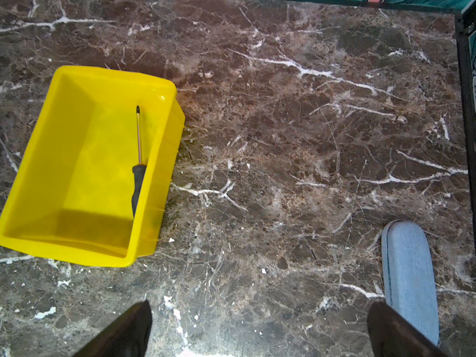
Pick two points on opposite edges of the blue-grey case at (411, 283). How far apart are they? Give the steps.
Actual size ≈ 6.6 cm
Endpoints: (384, 286), (434, 281)
Apparent size = √((434 - 384)² + (286 - 281)²) = 50 px
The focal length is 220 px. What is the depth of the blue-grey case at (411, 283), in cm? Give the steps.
Distance = focal length × actual size / apparent size = 220 × 6.6 / 50 = 29.0 cm
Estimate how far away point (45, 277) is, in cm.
32.4
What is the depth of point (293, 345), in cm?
30.6
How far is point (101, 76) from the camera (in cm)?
30.6
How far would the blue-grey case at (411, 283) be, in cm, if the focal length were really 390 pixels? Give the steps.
Distance = focal length × actual size / apparent size = 390 × 6.6 / 50 = 51.5 cm
